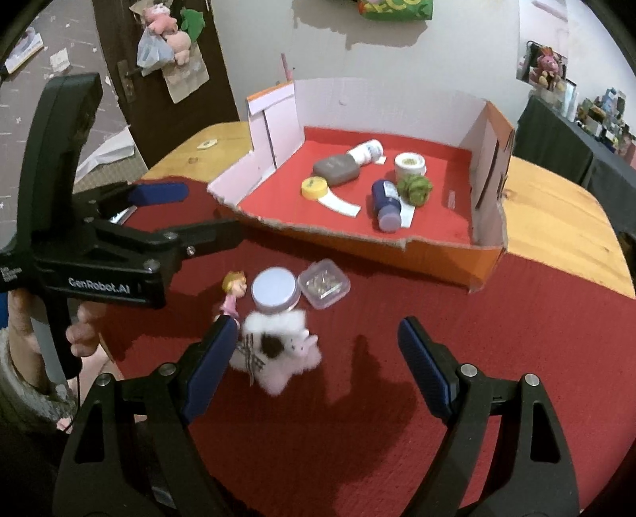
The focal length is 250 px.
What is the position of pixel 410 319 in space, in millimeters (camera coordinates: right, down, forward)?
(43, 30, 103)

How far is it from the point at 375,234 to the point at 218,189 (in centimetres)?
17.2

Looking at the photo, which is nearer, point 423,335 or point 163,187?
point 423,335

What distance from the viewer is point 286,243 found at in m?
0.24

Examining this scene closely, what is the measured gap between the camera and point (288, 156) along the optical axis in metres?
0.35

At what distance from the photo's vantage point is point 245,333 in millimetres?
172

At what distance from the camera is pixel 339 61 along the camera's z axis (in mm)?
1014

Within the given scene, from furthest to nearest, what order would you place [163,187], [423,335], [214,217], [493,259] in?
1. [214,217]
2. [163,187]
3. [493,259]
4. [423,335]

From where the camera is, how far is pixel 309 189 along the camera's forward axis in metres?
0.27

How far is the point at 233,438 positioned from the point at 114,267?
0.14 m

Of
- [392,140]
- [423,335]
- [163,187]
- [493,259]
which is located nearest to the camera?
[423,335]

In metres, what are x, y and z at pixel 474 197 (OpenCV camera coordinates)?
(0.187, -0.066, 0.241)

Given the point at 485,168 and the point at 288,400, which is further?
the point at 485,168

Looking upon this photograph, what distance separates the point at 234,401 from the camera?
0.15 metres

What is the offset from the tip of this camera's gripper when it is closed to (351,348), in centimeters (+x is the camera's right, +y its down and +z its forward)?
(2.5, 3.1, 3.5)

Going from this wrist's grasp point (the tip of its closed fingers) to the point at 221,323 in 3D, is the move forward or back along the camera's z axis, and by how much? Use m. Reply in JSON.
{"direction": "back", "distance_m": 0.029}

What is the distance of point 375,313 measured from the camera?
179mm

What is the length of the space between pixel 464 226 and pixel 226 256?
24.2cm

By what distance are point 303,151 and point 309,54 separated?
1161 millimetres

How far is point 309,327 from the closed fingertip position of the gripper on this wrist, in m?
0.05

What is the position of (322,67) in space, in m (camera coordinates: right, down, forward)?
(0.038, -1.026, 1.074)

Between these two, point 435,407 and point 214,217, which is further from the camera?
point 214,217

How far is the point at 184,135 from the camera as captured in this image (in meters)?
1.21

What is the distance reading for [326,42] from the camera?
3.091 feet

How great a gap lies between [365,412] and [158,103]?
4.994 ft

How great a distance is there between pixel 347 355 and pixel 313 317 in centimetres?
4.1

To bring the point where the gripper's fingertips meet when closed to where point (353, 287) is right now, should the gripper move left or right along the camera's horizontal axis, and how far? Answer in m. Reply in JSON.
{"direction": "right", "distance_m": 0.030}
